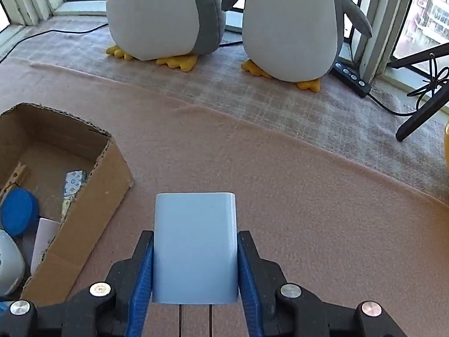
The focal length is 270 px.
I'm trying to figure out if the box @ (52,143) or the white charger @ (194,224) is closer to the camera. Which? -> the white charger
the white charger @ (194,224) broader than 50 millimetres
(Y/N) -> N
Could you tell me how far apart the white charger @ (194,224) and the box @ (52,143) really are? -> approximately 249 millimetres
